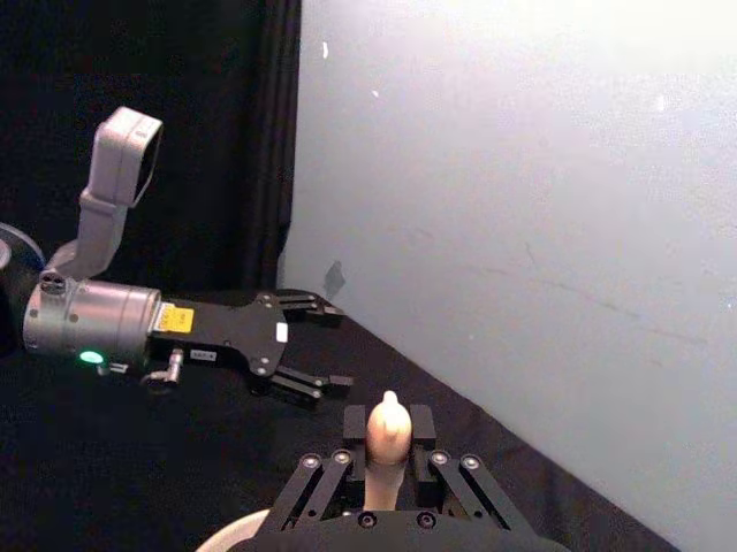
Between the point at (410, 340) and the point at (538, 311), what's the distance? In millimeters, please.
about 221 mm

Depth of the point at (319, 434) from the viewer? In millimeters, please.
about 459 mm

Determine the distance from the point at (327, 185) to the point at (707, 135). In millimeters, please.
about 599 mm

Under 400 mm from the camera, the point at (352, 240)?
no

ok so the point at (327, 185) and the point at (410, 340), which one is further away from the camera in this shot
the point at (327, 185)

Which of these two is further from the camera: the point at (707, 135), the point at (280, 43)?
the point at (280, 43)

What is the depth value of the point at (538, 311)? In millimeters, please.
about 491 mm

